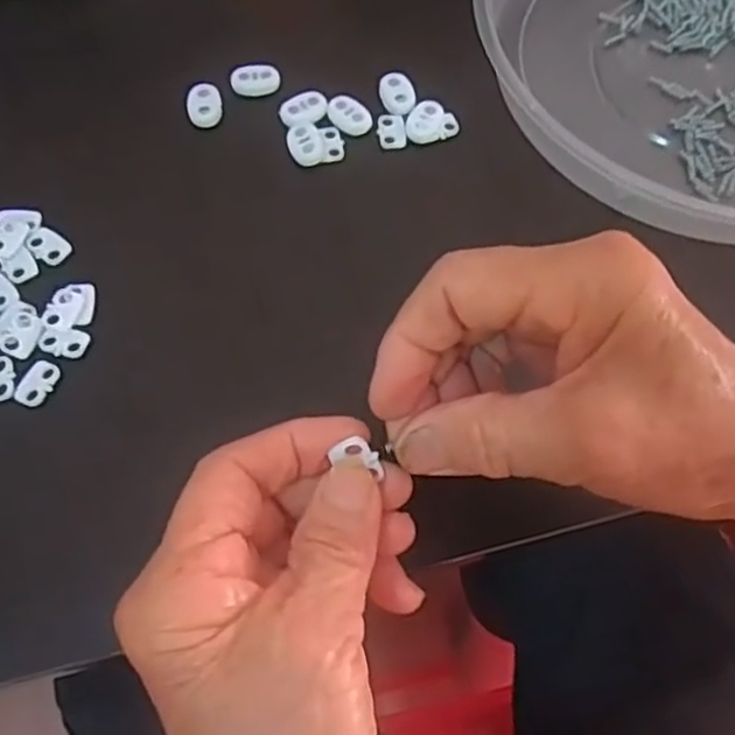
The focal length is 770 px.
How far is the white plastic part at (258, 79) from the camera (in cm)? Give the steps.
Edge pixels: (229, 80), (281, 80)
Real size ≈ 2.4 cm
Size in the image = 281 - 229 = 52 px
Depth = focal length × real size / size in the image = 770 × 2.4 / 52 = 35.5 cm
